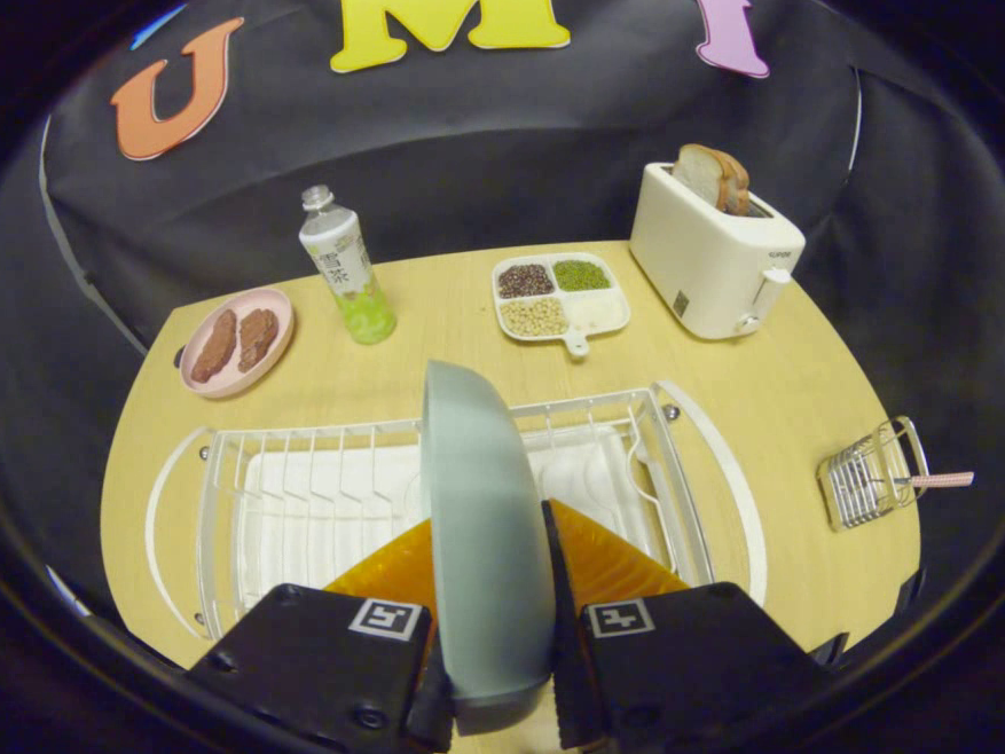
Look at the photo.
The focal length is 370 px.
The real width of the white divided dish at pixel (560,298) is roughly 0.174 meters.
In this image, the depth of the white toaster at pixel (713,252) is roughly 0.328 meters.
